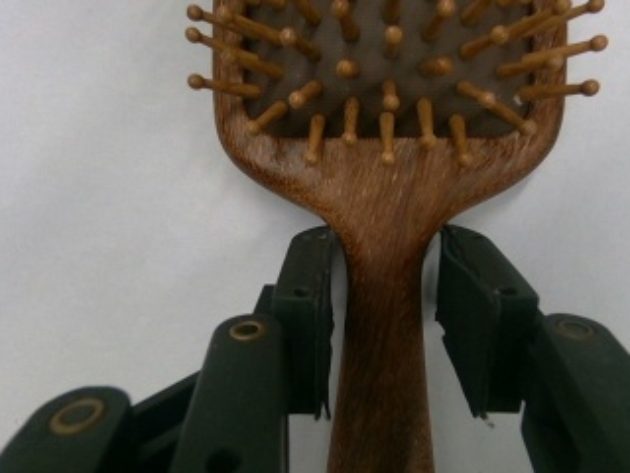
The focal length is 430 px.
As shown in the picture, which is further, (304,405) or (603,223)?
(603,223)

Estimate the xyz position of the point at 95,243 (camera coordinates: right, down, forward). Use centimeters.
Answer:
(-6.0, 0.2, 12.1)

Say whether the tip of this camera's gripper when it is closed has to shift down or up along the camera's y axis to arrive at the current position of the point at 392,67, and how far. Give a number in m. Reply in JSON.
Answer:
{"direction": "up", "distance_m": 0.040}

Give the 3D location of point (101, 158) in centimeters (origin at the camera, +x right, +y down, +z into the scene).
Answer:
(-5.9, -2.1, 12.1)

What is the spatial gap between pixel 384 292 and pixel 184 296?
58 mm

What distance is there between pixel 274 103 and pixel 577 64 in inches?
3.25

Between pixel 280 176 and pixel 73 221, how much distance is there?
0.223 feet

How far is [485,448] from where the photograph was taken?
10.8 cm

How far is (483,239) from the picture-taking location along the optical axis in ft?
0.280

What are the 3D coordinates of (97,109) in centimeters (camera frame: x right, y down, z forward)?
(-6.0, -3.5, 12.2)

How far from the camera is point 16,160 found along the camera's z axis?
124 mm

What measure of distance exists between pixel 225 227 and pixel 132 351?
42 millimetres

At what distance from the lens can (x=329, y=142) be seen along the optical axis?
0.087 meters

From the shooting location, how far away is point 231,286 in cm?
11.6

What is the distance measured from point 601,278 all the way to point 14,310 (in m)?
0.158

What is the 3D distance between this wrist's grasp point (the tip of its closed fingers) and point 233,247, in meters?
0.039

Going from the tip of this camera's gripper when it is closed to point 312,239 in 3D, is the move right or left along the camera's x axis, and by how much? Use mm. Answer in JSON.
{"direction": "left", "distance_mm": 18}

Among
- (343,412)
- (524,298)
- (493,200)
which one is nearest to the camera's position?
(524,298)

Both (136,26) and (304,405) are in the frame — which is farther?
(136,26)

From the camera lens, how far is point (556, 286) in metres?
0.106

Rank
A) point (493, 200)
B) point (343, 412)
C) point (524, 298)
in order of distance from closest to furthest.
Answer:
point (524, 298) < point (343, 412) < point (493, 200)

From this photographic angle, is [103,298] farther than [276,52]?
Yes

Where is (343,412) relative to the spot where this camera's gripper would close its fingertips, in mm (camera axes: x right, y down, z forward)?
(-11, 29, -25)

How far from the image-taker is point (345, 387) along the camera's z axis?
88 mm

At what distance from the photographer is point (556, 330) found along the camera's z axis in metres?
0.062

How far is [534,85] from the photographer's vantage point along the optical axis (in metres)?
0.081

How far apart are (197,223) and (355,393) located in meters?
0.062
